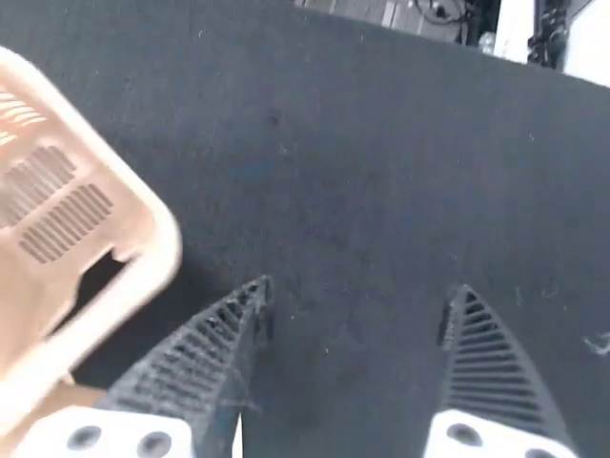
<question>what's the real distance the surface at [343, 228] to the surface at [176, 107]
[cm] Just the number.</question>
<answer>12.8</answer>
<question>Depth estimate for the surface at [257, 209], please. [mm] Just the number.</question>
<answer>263</answer>
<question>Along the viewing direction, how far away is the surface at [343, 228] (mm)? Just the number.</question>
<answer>263</answer>
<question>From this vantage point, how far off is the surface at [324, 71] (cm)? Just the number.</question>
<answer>27.8</answer>
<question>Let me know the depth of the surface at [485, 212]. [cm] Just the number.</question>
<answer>26.8</answer>
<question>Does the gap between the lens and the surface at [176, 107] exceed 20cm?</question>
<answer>yes</answer>
